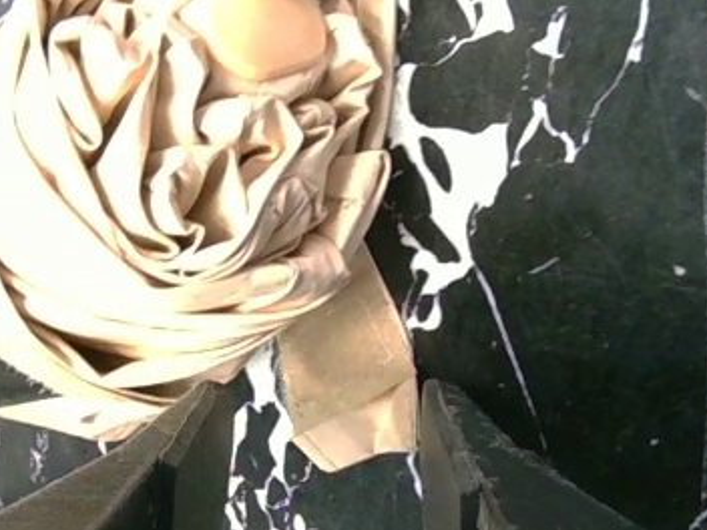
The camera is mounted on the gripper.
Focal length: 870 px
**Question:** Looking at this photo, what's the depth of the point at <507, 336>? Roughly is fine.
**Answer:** 14 centimetres

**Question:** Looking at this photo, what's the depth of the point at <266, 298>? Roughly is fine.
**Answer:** 13 centimetres

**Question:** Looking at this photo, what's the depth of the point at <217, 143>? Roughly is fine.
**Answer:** 12 centimetres

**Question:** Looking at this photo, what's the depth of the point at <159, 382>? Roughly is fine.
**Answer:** 15 centimetres

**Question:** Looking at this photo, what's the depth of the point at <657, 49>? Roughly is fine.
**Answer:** 11 centimetres

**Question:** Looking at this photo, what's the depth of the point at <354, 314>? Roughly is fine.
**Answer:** 15 centimetres

